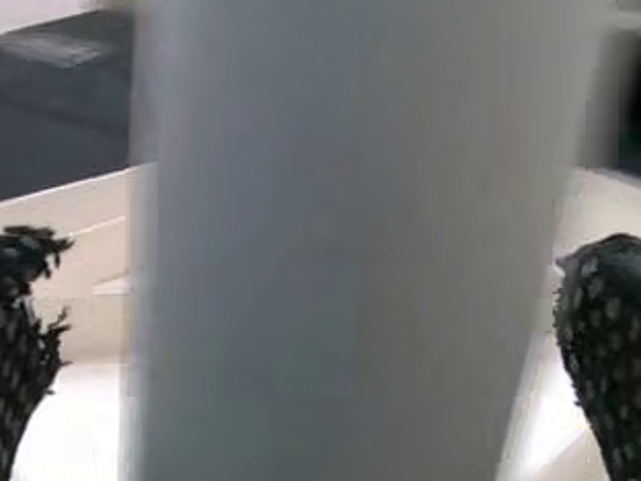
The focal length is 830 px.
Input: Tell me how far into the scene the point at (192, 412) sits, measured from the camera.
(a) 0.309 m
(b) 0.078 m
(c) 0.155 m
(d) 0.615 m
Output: b
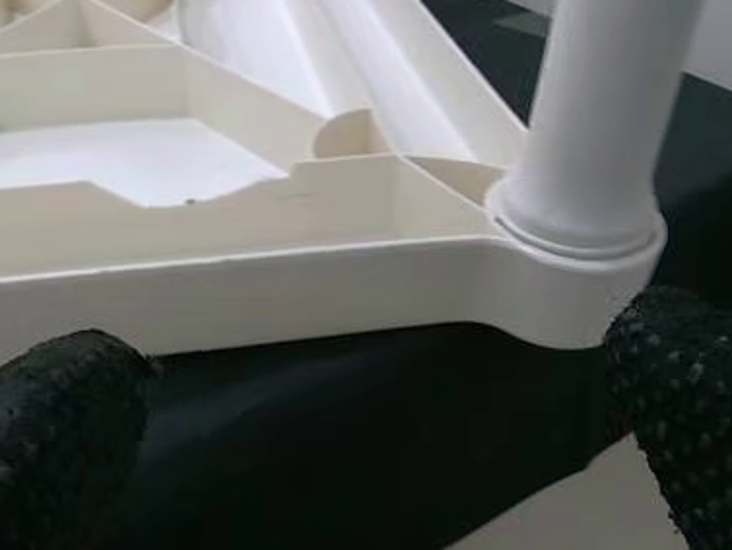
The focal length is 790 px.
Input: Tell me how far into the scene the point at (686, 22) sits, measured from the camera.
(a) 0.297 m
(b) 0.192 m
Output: b
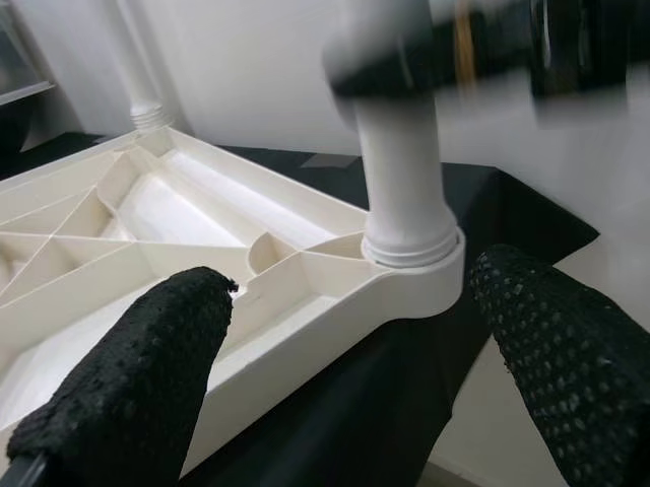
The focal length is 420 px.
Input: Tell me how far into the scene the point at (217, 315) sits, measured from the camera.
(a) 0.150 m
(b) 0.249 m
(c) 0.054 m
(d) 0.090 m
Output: d
